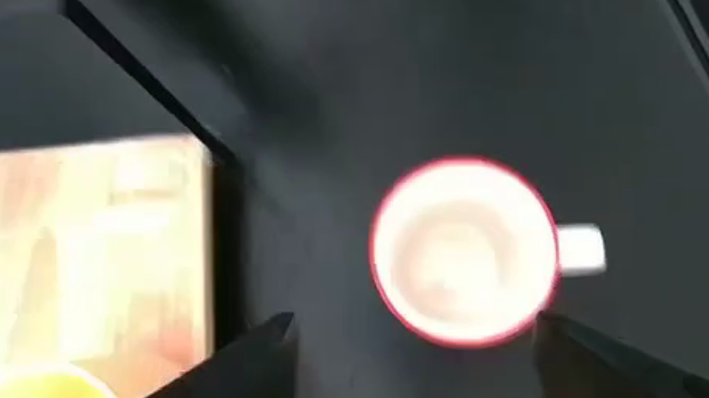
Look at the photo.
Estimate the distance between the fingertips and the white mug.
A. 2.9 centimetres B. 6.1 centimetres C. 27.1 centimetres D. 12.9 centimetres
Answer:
D
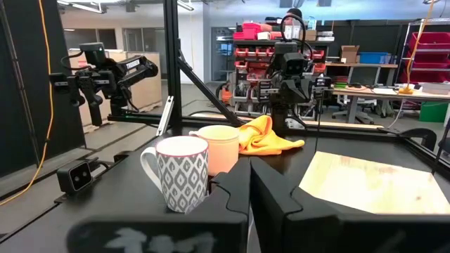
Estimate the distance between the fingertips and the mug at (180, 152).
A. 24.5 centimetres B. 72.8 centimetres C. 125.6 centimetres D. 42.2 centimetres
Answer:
A
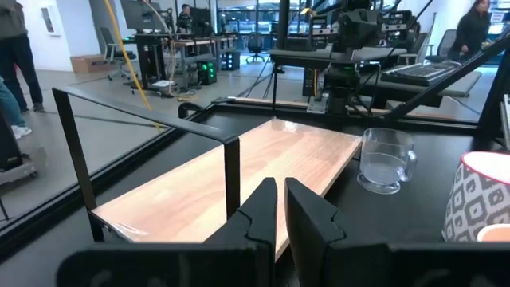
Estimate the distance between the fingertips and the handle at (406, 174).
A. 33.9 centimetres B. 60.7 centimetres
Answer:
A
